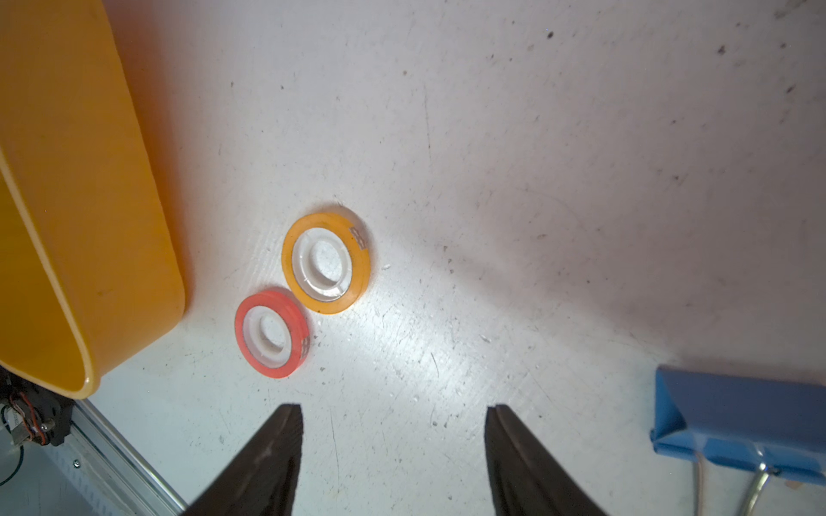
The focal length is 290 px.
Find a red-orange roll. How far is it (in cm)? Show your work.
Pixel: (274, 368)
Edges: (251, 296), (293, 371)
Apparent size = √((293 − 251)² + (371 − 296)²) = 86 px
Physical size ≈ 5.2 cm
Distance from the camera = focal length × physical size ÷ apparent size = 290 × 5.2 ÷ 86 = 17.5 cm
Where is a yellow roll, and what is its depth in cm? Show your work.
Pixel: (332, 304)
Edges: (297, 220), (353, 303)
Apparent size = √((353 − 297)² + (303 − 220)²) = 100 px
Physical size ≈ 5.3 cm
Distance from the camera = focal length × physical size ÷ apparent size = 290 × 5.3 ÷ 100 = 15.4 cm
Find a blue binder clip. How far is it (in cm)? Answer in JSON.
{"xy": [732, 416], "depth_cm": 10.3}
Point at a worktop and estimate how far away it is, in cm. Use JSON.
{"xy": [536, 179], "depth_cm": 12.7}
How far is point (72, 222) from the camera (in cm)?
14.7
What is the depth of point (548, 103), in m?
0.12
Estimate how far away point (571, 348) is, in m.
0.13
